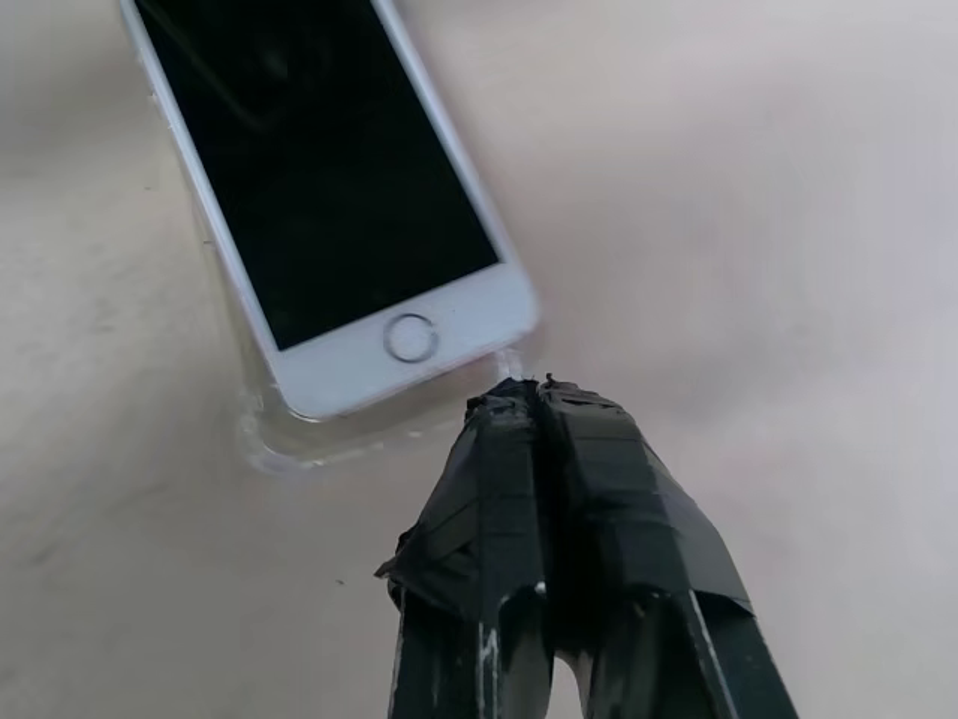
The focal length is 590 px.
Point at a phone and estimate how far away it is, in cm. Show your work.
Location: (370, 261)
Edges: (208, 218), (446, 116)
Apparent size = √((446 - 208)² + (218 - 116)²) = 259 px
Actual size ≈ 5.7 cm
Distance from the camera = focal length × actual size / apparent size = 590 × 5.7 / 259 = 13.0 cm
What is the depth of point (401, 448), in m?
0.12
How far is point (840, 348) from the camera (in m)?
0.14
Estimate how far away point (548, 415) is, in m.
0.08
